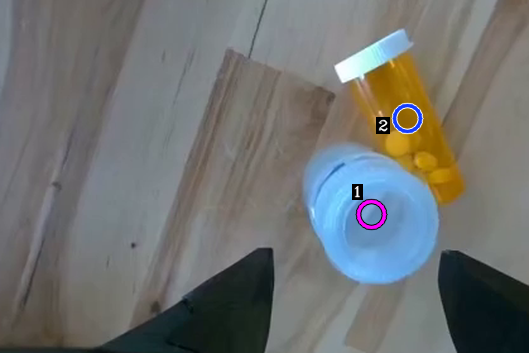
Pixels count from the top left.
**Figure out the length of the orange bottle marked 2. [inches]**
2.4

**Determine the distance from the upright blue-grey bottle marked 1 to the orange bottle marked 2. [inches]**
2.0

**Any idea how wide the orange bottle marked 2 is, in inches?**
0.9

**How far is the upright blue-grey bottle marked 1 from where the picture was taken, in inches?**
4.3

